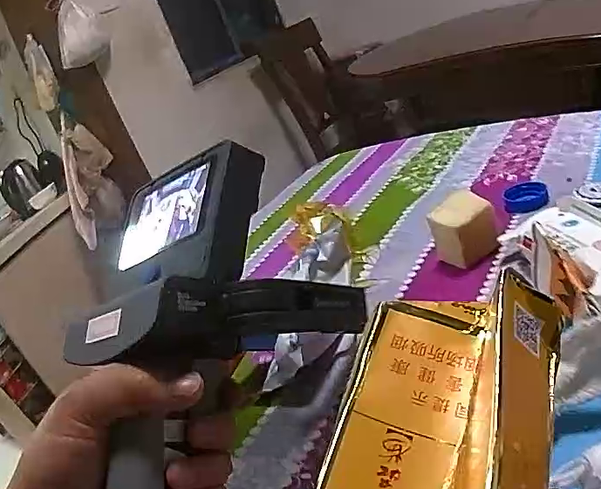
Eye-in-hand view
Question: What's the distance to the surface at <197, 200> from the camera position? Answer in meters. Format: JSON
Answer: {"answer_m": 0.288}

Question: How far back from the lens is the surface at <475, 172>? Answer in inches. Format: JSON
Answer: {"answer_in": 21.5}

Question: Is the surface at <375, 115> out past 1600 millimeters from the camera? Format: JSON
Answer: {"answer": true}

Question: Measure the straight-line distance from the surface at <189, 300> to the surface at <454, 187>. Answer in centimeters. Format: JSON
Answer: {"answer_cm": 37.7}

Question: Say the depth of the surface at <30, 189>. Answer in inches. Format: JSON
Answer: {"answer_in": 70.4}

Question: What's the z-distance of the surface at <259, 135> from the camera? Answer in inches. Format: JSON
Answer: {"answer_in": 83.1}

